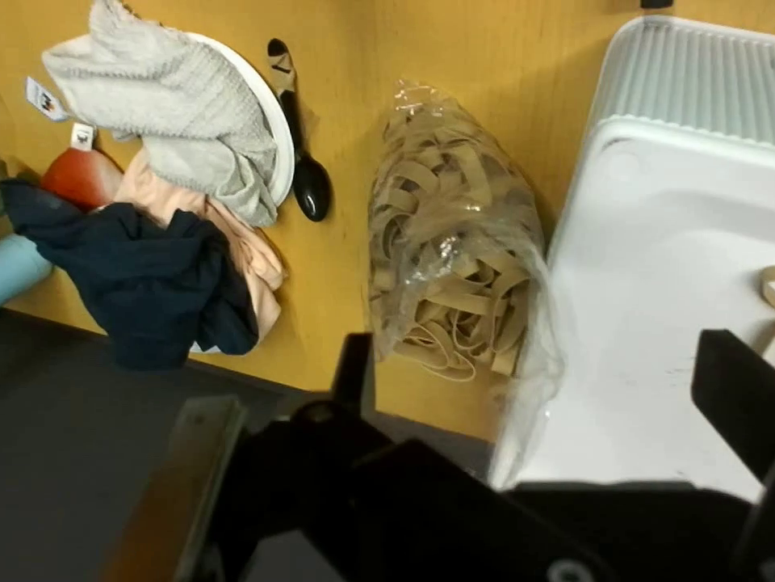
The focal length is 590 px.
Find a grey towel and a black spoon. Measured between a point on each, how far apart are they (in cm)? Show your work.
Grey towel: pixel (150, 83), depth ≈ 48.1 cm
Black spoon: pixel (312, 183), depth ≈ 52.4 cm
Offset in the image plane ≈ 14.2 cm
Depth offset = 52.4 - 48.1 = 4.3 cm
Distance = √(offset in the image plane² + depth offset²) = √(14.2² + 4.3²) = 14.8 cm
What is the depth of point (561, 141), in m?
0.431
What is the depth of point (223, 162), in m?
0.507
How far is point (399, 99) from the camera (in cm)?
45.8
